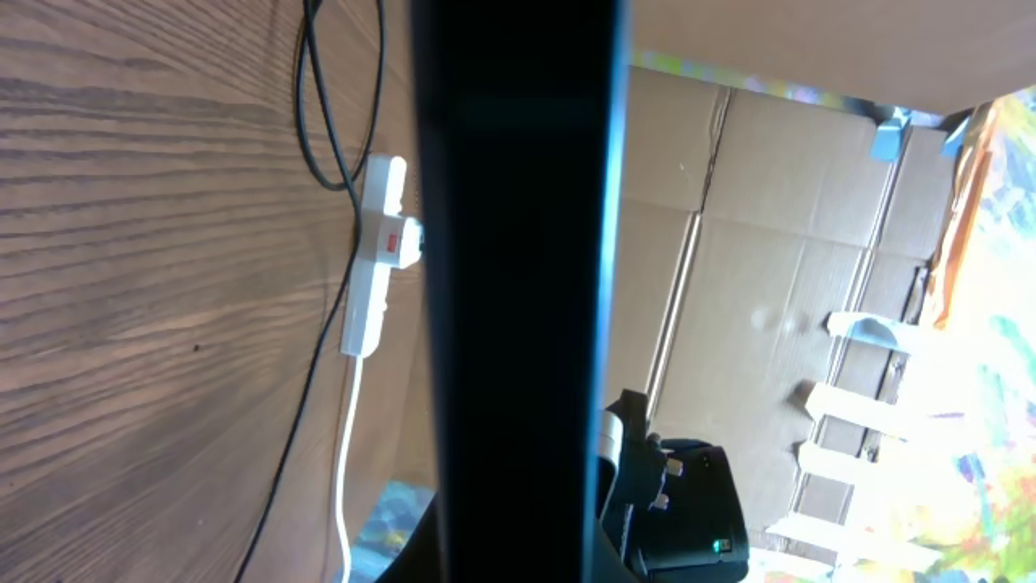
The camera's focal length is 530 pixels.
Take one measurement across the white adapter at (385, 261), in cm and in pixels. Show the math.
Actual size ≈ 20.1 cm
Edge pixels: (372, 350), (401, 160)
Apparent size = sqrt((401 - 372)^2 + (350 - 160)^2) = 192 px
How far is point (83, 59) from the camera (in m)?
0.19
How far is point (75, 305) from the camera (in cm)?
20.5
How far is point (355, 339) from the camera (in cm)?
53.2
